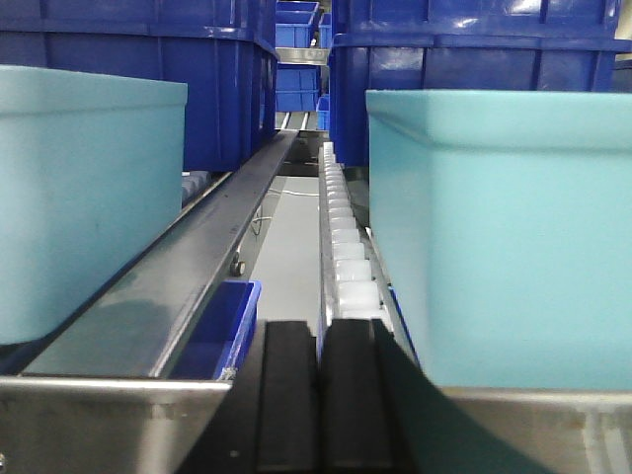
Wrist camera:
Q1. Figure out whether the flat steel divider at (198,276) or point (78,96) is nearer the camera.
A1. Point (78,96).

Q2. Pick the farther one: the roller track at (340,238) or point (352,384).
A2. The roller track at (340,238).

Q3. If I'm looking through this camera, how far away is point (241,233) in inches?
A3. 14.8 in.

Q4. Tell me if point (590,42) is nearer to the camera than 10 in.
A4. No.

Q5. Checking: how far is point (355,21) from my camera right now in inches?
A5. 23.2 in.

Q6. What distance separates point (167,161) from the camera in inches?
A6. 15.2 in.

Q7. Let me know the depth of point (2,35). Report lengths in inches.
A7. 20.6 in.

